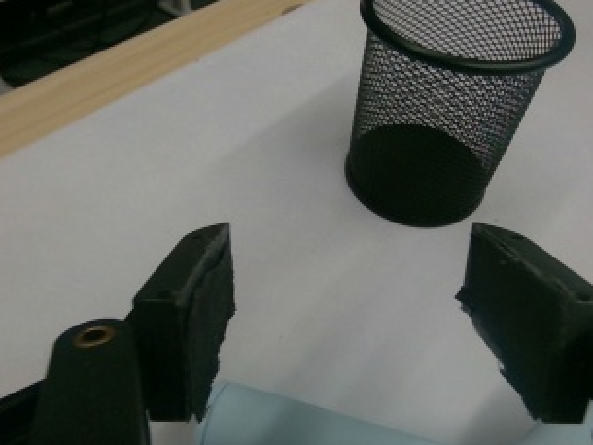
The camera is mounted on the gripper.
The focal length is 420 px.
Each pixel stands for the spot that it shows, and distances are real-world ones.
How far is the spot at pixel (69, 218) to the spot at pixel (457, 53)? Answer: 8.9 inches
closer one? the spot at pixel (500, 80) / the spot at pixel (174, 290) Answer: the spot at pixel (174, 290)
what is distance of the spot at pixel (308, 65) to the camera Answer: 12.8 inches
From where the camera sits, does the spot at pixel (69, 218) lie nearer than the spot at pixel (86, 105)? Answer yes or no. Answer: yes
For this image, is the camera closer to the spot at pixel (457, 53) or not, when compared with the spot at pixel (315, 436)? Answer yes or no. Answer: no
